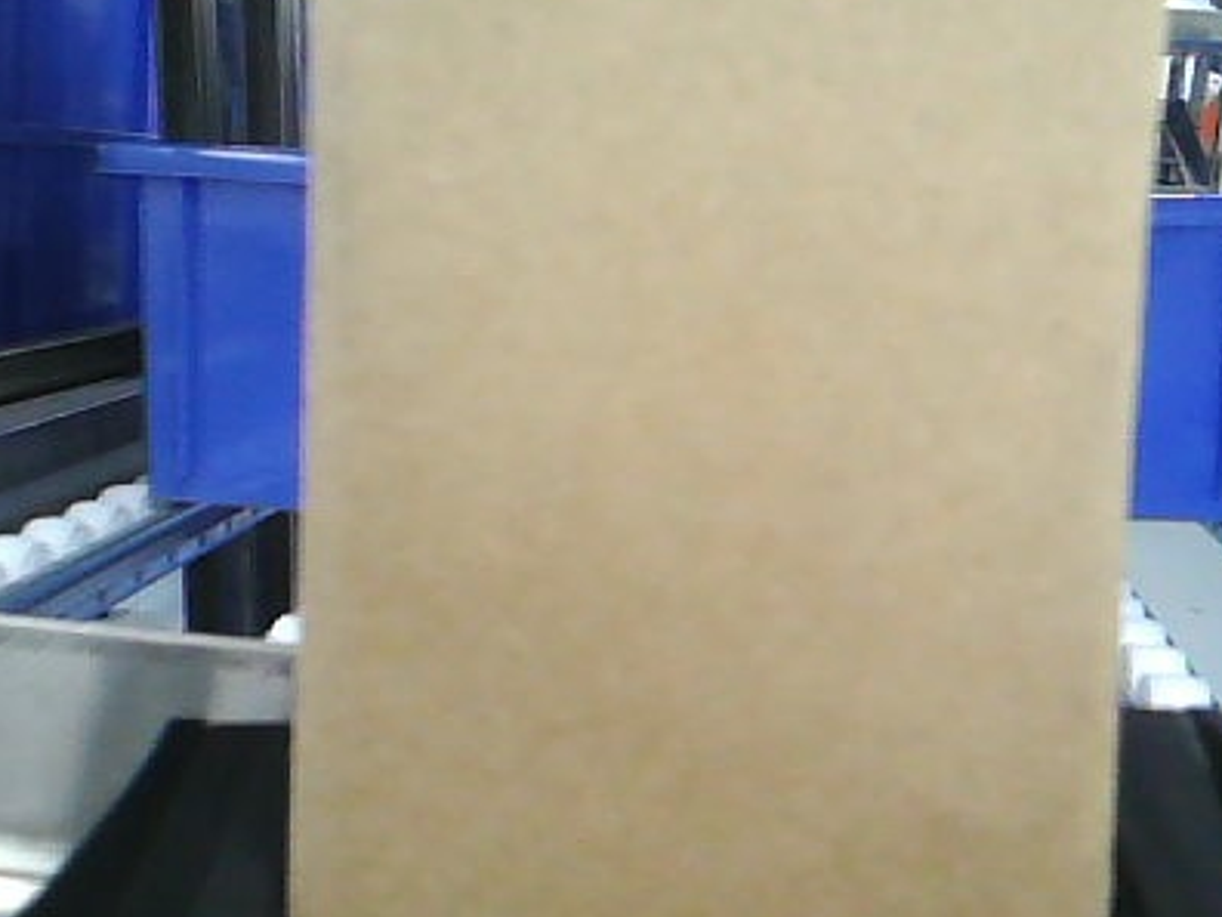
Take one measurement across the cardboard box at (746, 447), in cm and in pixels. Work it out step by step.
Actual span ~ 4.6 cm
Edges: (311, 442), (1131, 452)
Span in the image = sqrt((1131 - 311)**2 + (452 - 442)**2) = 820 px
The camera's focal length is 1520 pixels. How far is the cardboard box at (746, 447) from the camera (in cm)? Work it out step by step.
Depth = focal length * actual span / span in the image = 1520 * 4.6 / 820 = 8.5 cm
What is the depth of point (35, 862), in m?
0.469
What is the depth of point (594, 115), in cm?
8.1
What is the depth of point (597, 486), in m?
0.083
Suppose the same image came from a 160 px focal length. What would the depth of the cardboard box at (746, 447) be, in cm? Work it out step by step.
Depth = focal length * actual span / span in the image = 160 * 4.6 / 820 = 0.9 cm
